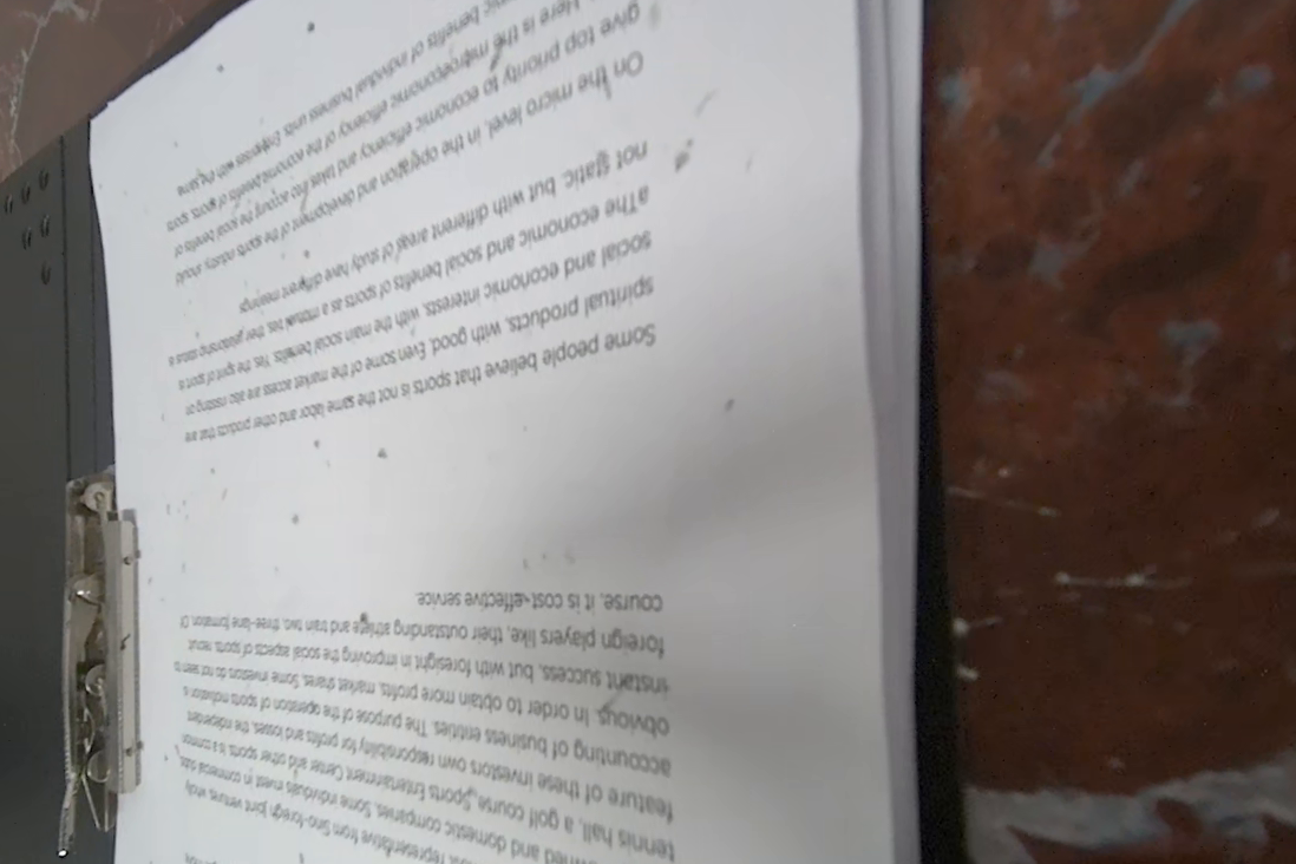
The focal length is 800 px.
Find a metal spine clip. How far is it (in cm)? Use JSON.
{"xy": [98, 528], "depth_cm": 22.6}
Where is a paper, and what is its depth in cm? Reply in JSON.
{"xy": [508, 237], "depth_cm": 13.4}
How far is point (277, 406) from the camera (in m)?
0.175
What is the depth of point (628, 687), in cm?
11.9
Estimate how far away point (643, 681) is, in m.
0.118
